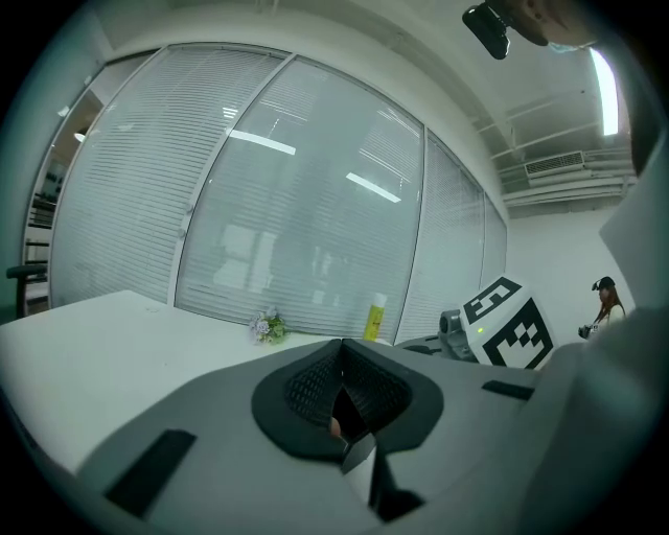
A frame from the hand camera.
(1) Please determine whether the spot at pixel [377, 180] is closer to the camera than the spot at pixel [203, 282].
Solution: No
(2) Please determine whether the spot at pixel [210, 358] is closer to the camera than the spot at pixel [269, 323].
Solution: Yes
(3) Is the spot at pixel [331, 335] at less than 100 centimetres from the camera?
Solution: Yes
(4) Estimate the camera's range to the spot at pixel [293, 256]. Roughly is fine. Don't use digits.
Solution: Sixty-one centimetres
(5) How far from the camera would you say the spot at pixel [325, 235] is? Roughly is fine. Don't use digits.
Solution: Sixty-six centimetres
